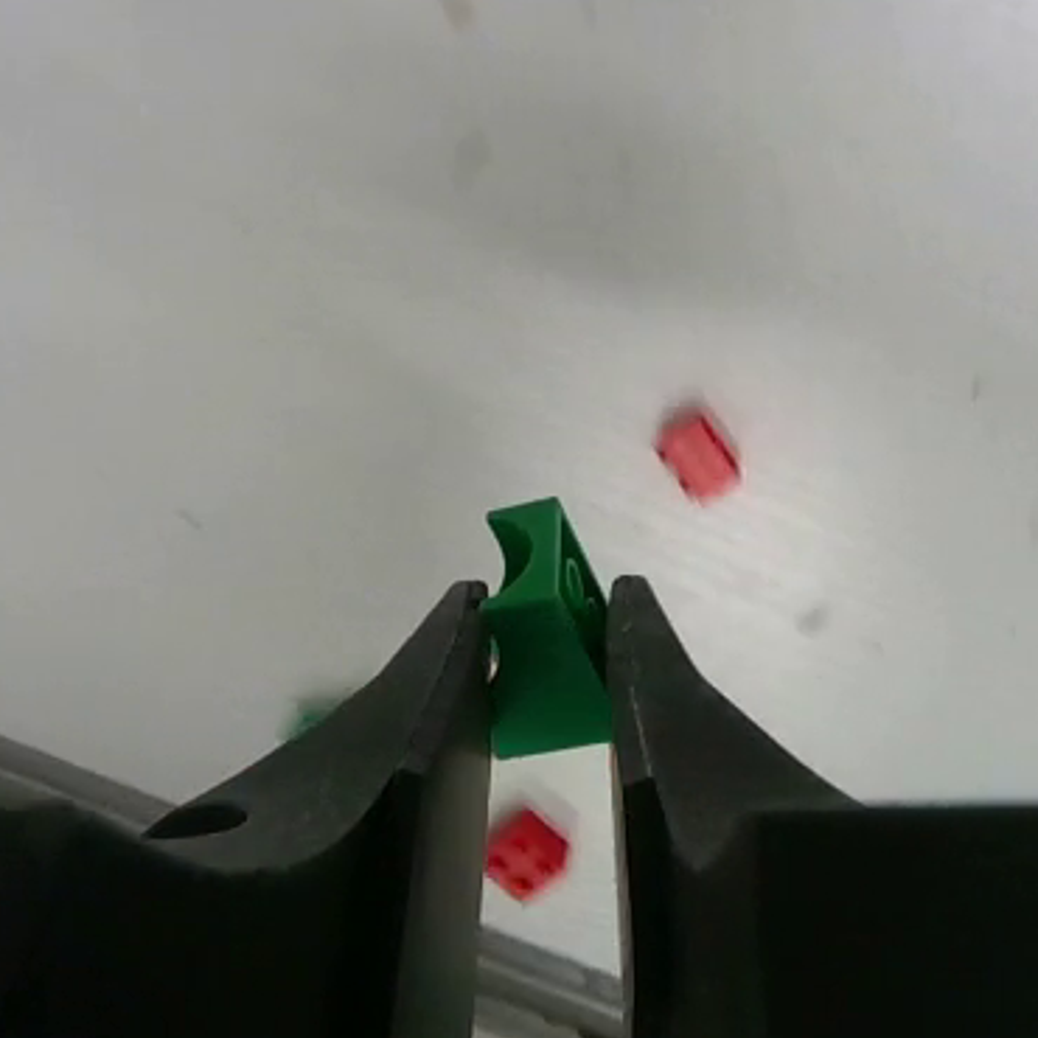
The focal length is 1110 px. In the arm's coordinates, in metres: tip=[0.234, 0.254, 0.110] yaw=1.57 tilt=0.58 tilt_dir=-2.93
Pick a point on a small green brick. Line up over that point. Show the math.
Small green brick: at (548, 612)
Going straight down, the gripper lands at: (555, 603)
Error right in the image ≈ 0.000 m
Error up in the image ≈ 0.002 m
Image right, in the arm's axes = (cos(yaw), sin(yaw)) = (cos(1.57), sin(1.57)) = (0.001, 1.000)
Image up, in the arm's axes = (-sin(yaw), cos(yaw)) = (-1.000, 0.001)
Move = error right × image right + error up × image up = 0.000 × (0.001, 1.000) + 0.002 × (-1.000, 0.001) = (-0.002, 0.000) m
New position = tip + move = (0.234, 0.254) + (-0.002, 0.000) = (0.232, 0.254) m
Length of the move = √((-0.002)² + 0.000²) = 0.002 m
Already lined up (within 0.02 m)? 0.002 < 0.02, so yes
